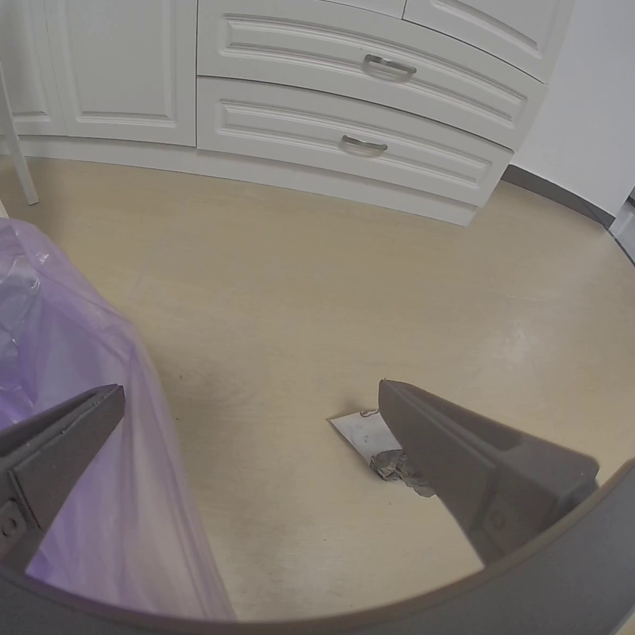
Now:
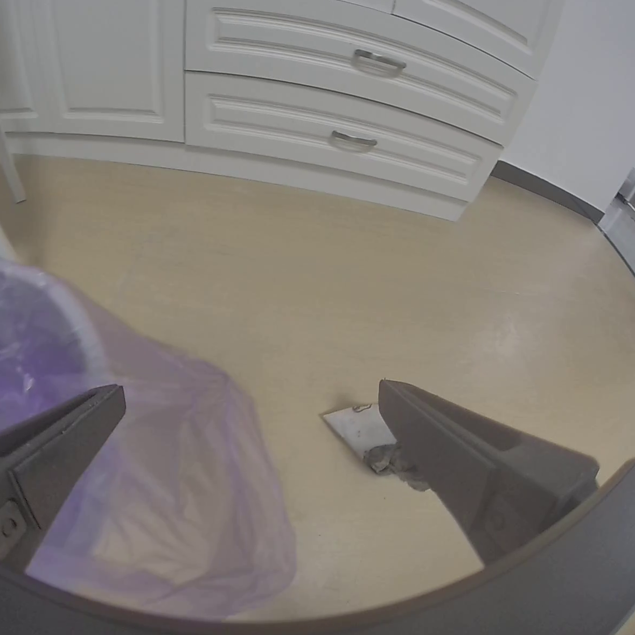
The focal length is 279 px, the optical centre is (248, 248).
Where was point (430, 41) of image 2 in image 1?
[440, 46]
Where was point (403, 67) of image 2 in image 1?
[413, 72]
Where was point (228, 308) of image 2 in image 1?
[238, 311]
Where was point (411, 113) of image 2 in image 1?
[421, 118]
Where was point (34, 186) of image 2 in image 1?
[47, 188]
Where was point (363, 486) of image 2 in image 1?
[369, 491]
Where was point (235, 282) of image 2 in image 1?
[245, 286]
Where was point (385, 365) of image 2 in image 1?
[392, 370]
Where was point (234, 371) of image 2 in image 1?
[243, 374]
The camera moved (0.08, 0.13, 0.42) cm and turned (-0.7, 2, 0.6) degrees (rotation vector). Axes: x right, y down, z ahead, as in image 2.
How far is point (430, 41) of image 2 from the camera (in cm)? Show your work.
In image 1: (440, 46)
Lens distortion: too large to triangulate
Depth ≈ 41.8 cm
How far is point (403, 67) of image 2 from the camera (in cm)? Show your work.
In image 1: (413, 72)
Lens distortion: too large to triangulate
Depth ≈ 46.0 cm
